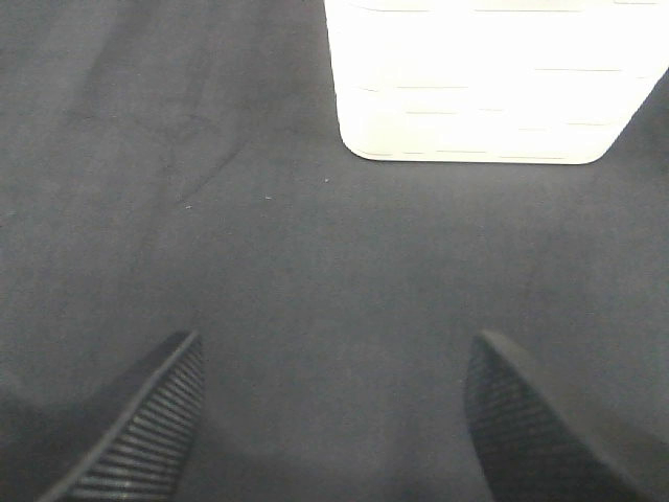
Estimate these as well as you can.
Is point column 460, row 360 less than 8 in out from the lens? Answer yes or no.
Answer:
No.
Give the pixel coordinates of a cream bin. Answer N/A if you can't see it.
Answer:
column 481, row 84
